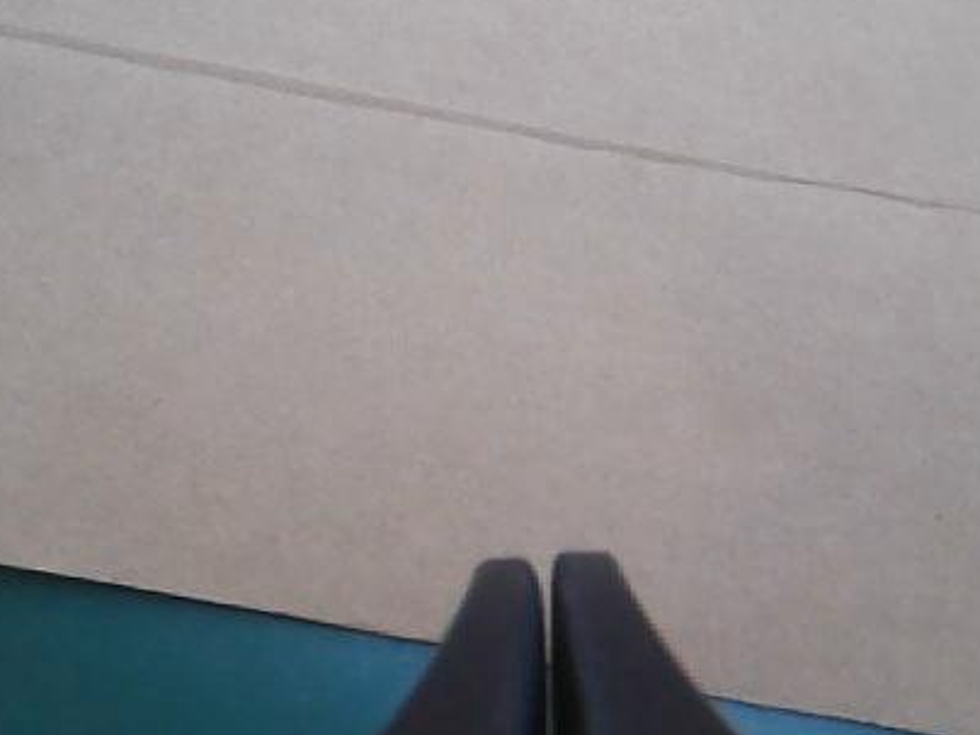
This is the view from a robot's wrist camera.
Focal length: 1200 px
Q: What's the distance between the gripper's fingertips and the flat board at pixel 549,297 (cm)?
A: 11.6 cm, roughly.
